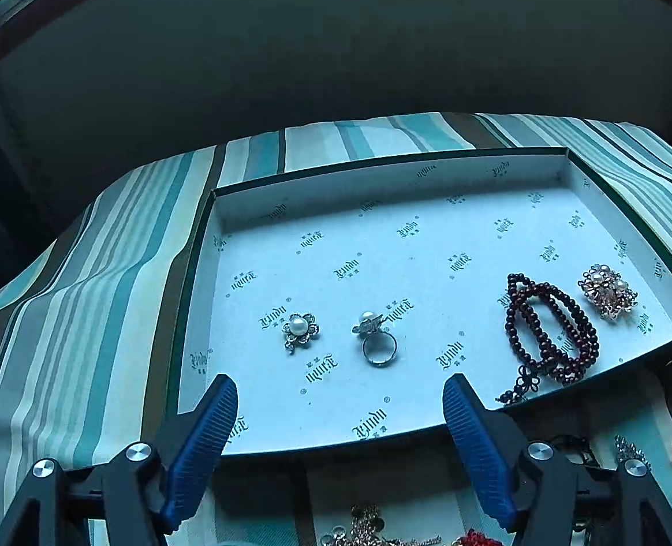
**Question:** Estimate the camera's range to the gold pearl cluster brooch at pixel (608,291). (Unit: cm) Roughly is fine.
**Answer:** 19

**Question:** How far into the scene is the pearl flower brooch at pixel (299,328), counting from the camera in cm? Roughly is fine.
**Answer:** 20

**Question:** From the camera's viewpoint, is the shallow white-lined box at pixel (388,190) closer in than point (351,10)?
**Answer:** yes

**Question:** please estimate depth for the striped cloth at pixel (53,322)
(Unit: cm) Roughly is fine.
**Answer:** 24

